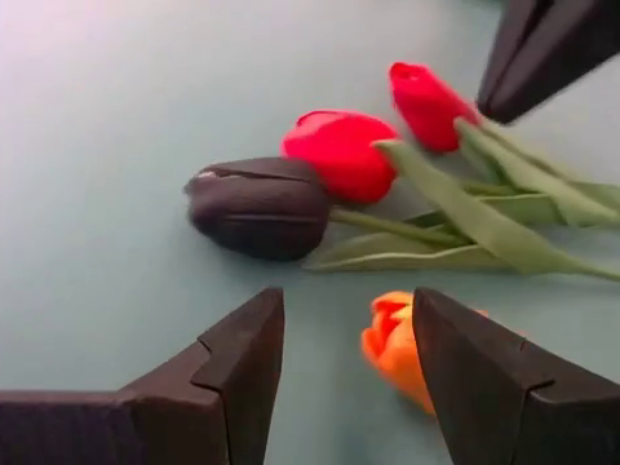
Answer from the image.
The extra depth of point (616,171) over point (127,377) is 116 mm.
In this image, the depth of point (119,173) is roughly 153 mm.
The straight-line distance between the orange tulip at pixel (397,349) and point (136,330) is 76 mm.
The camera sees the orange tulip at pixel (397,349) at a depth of 111 mm.
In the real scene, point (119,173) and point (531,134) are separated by 210 mm, point to point.
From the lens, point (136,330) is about 124 mm away.
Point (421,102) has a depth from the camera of 175 mm.
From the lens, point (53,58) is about 177 mm away.
